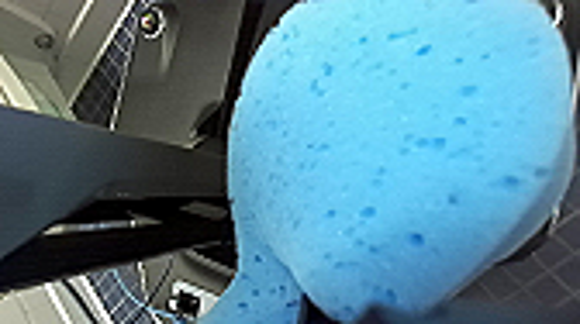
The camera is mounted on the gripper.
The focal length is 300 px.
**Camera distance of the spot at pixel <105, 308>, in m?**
0.961 m from the camera.

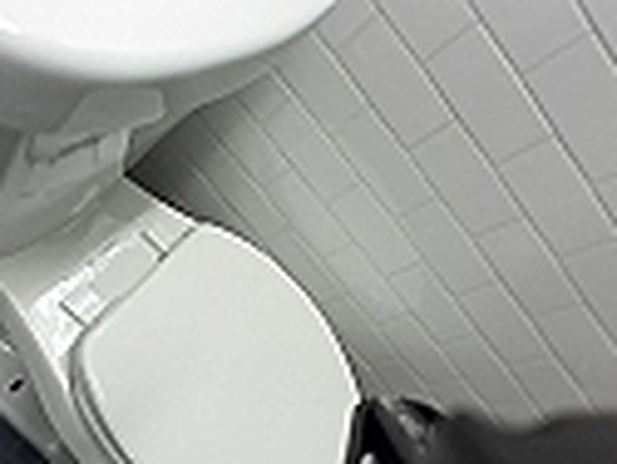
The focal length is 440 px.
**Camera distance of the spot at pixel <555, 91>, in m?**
0.484 m from the camera.

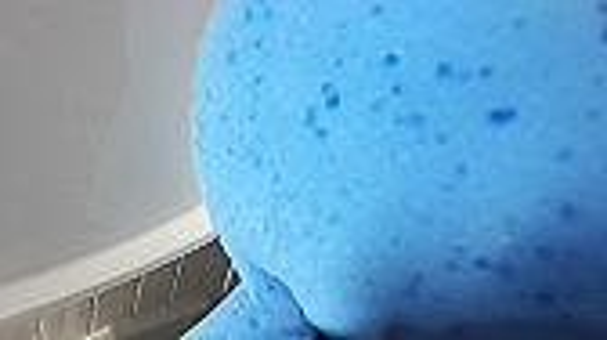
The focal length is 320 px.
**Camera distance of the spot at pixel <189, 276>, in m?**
0.774 m from the camera.

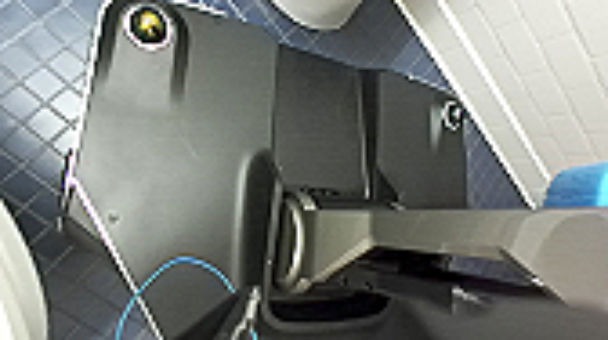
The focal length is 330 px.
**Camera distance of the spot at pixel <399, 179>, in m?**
0.551 m from the camera.

